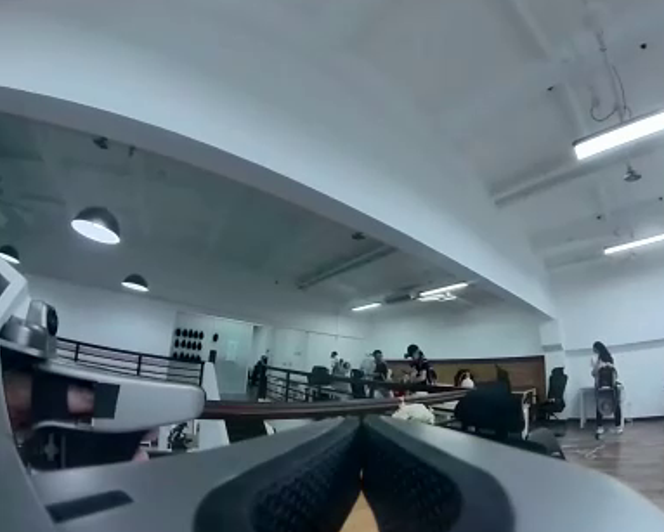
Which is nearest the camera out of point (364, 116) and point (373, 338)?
point (364, 116)

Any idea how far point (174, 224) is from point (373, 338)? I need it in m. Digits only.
4.84

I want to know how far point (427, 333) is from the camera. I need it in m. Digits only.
5.86

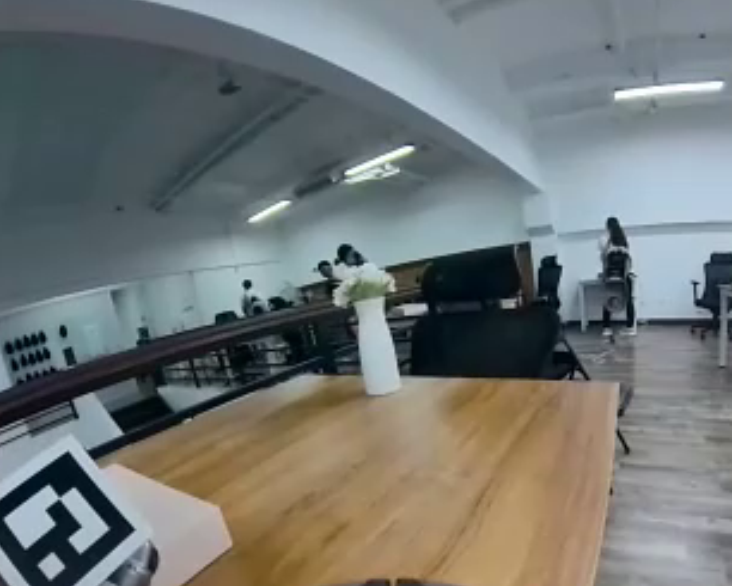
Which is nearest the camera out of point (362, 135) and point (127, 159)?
point (127, 159)

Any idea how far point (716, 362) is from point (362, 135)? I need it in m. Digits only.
5.16

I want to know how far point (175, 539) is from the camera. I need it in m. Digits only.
0.29

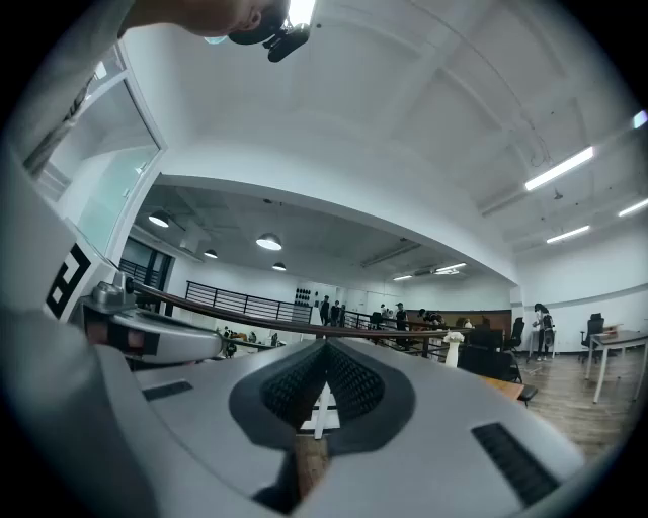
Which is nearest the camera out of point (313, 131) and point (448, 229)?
point (313, 131)

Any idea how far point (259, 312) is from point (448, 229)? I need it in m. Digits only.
6.49

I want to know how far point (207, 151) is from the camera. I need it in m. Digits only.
1.20

